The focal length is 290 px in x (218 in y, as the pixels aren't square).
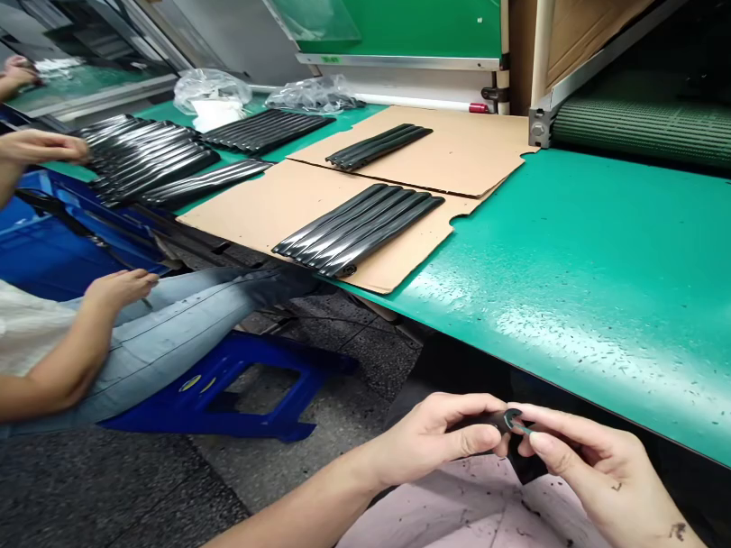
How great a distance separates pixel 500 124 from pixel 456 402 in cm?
71.8

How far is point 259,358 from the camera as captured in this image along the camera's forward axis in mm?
1062

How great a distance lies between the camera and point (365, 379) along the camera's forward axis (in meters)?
1.256

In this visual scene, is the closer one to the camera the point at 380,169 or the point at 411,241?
the point at 411,241

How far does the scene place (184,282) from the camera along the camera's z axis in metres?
0.990

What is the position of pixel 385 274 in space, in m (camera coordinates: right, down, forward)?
(0.026, 0.000, 0.389)

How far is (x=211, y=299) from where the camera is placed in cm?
84.1

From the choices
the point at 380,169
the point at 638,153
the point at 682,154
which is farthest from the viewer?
the point at 380,169

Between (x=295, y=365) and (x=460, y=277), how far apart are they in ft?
3.189

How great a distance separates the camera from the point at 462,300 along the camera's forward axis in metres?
0.323

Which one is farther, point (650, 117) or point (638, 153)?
point (638, 153)

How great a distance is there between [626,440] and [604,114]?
22.64 inches

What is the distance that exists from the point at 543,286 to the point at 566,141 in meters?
0.394

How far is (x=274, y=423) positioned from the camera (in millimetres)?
1111

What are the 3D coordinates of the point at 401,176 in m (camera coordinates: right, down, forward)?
(0.065, -0.234, 0.547)

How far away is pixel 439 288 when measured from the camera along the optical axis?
348 mm

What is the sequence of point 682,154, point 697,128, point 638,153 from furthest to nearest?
point 638,153, point 682,154, point 697,128

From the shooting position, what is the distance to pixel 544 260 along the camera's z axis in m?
0.315

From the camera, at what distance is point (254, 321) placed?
70.71 inches

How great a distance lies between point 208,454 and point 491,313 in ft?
5.357

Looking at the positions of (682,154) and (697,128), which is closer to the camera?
(697,128)

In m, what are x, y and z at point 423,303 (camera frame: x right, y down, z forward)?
(0.067, 0.046, 0.345)

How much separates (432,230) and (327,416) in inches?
48.11
